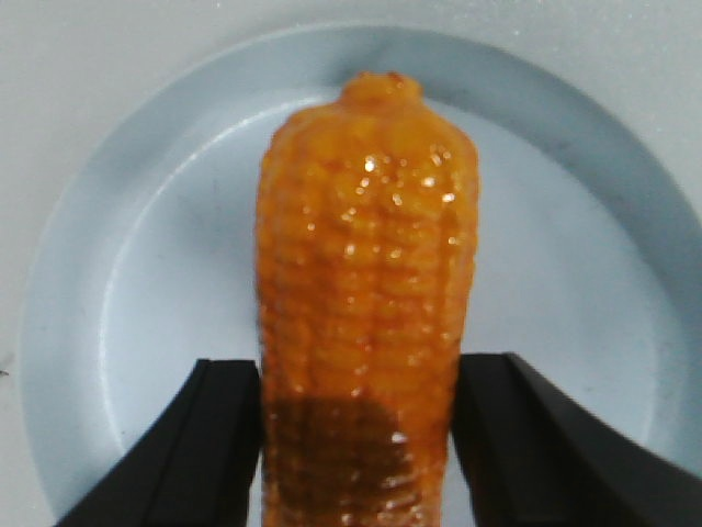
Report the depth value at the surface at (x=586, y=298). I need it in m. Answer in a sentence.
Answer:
The surface at (x=586, y=298) lies at roughly 0.15 m from the camera.
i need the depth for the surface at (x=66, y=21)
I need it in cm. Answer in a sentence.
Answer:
The z-distance from the camera to the surface at (x=66, y=21) is 15 cm.
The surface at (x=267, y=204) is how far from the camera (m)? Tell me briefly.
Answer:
The surface at (x=267, y=204) sits 0.10 m from the camera.
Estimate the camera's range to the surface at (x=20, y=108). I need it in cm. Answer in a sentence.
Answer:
In camera coordinates, the surface at (x=20, y=108) has a depth of 16 cm.
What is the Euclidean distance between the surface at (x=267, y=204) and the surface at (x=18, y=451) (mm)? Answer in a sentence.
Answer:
The segment joining the surface at (x=267, y=204) and the surface at (x=18, y=451) has a length of 136 mm.
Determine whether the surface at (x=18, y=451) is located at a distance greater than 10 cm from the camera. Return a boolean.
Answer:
true
